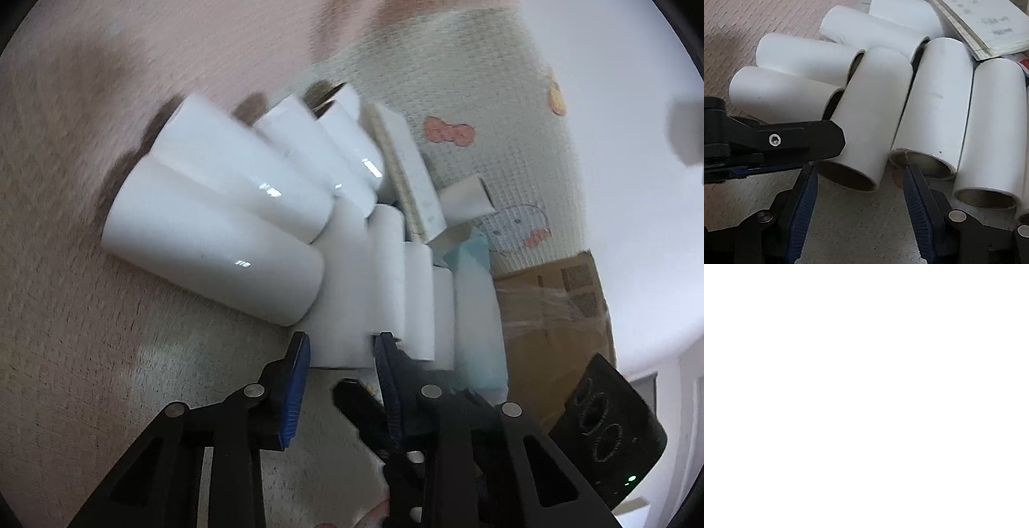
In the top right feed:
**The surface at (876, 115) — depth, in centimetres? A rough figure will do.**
Approx. 15 centimetres.

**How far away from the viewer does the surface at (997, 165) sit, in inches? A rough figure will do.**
Approx. 5 inches.

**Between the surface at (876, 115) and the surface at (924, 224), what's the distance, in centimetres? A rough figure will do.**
Approx. 8 centimetres.

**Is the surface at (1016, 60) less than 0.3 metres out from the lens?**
Yes.

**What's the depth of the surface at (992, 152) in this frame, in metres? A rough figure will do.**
Approx. 0.12 metres.

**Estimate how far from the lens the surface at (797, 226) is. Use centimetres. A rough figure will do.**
Approx. 8 centimetres.

